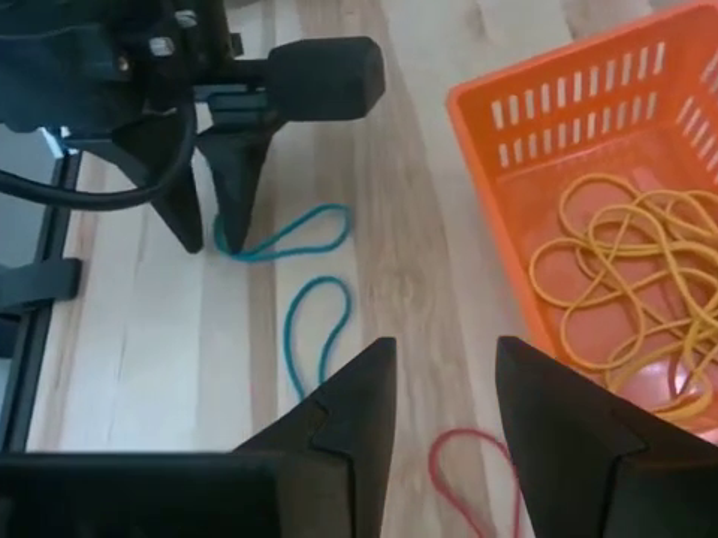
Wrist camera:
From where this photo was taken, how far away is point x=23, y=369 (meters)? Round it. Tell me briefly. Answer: The depth of point x=23, y=369 is 0.29 meters.
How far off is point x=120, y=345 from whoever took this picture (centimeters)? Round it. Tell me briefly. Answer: The range from the camera to point x=120, y=345 is 27 centimeters.
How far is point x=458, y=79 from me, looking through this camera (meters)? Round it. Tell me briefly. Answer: Along the camera's viewing axis, point x=458, y=79 is 0.27 meters out.
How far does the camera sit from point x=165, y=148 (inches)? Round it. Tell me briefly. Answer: From the lens, point x=165, y=148 is about 9 inches away.
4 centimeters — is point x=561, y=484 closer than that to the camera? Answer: no
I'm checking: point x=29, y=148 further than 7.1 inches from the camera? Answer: yes
